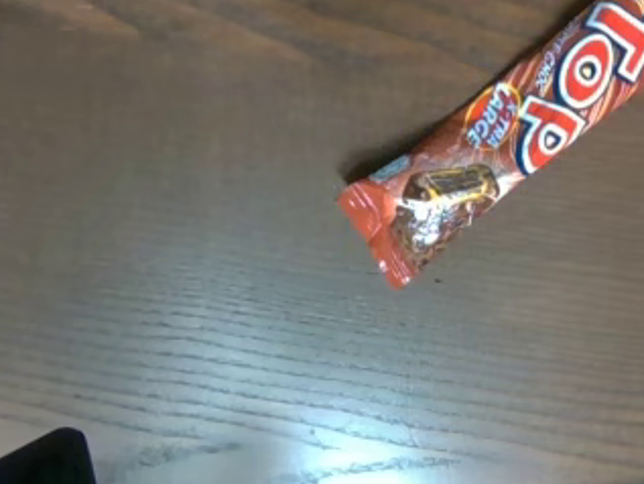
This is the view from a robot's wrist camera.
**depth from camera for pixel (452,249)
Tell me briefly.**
The camera is separated from pixel (452,249) by 30.6 cm.

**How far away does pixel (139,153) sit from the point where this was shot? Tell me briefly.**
Along the camera's viewing axis, pixel (139,153) is 30.4 cm out.

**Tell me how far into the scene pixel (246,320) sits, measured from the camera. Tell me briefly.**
The range from the camera to pixel (246,320) is 31.4 cm.

